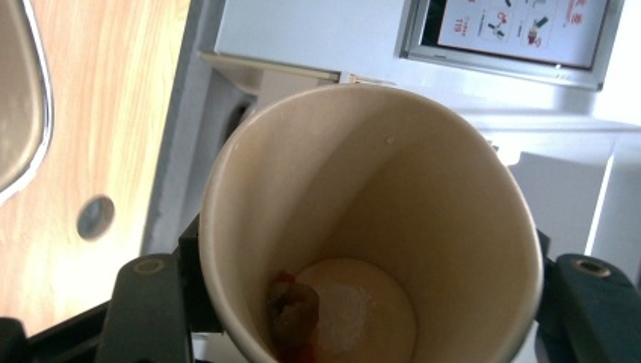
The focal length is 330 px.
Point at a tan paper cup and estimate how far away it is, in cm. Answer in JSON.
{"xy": [371, 220], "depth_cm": 14.8}
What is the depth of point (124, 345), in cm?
4.9
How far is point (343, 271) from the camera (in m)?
0.16
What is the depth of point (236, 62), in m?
1.52
